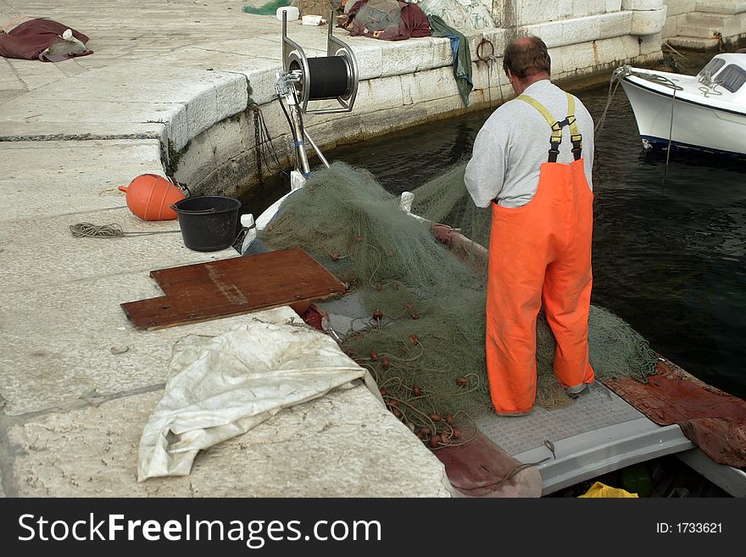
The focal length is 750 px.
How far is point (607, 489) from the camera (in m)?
3.463
